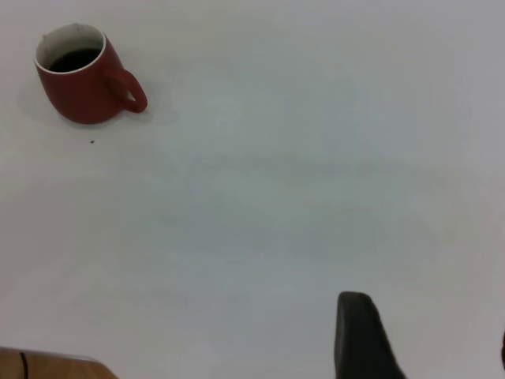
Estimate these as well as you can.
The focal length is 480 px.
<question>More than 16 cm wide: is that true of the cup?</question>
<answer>No.</answer>
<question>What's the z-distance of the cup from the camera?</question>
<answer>47.2 cm.</answer>
